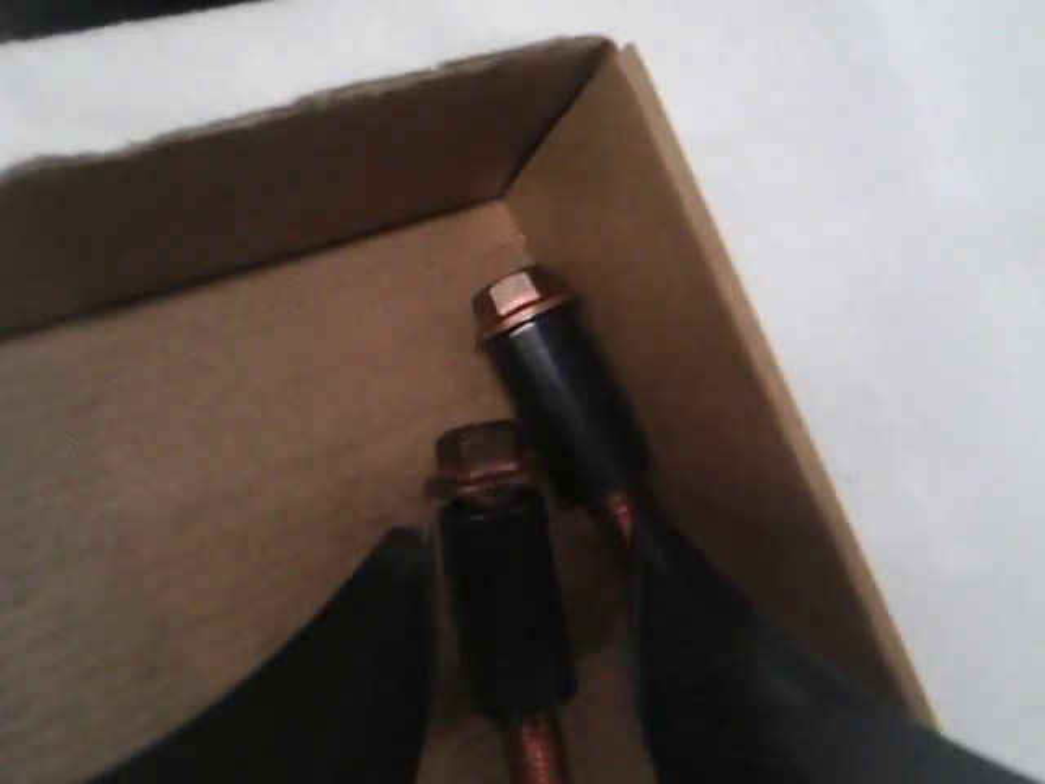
Q: To get rid of the part of the cardboard box @ (237, 351) with a single half-width crop, which side should I cut away, right or left?
A: Left.
Q: Drag the cardboard box @ (237, 351) horizontally toward the nearest side edge of the frame. Which of its sides is at the back, right or left?
A: Right.
